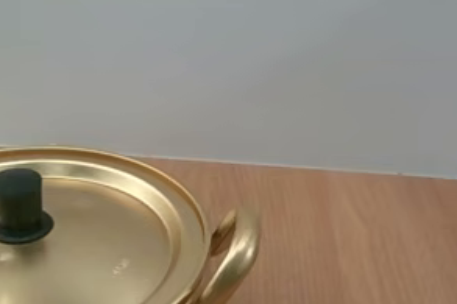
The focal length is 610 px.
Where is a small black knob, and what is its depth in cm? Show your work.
Position in the image: (19, 220)
Edges: (18, 168), (20, 243)
Size in the image = √((20 - 18)² + (243 - 168)²) = 75 px
True size ≈ 2.9 cm
Distance from the camera = focal length × true size / size in the image = 610 × 2.9 / 75 = 23.6 cm
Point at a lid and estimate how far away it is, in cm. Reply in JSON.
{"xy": [2, 265], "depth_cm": 22.7}
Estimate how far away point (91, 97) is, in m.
0.476
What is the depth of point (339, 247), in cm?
41.0
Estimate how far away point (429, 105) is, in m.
0.473
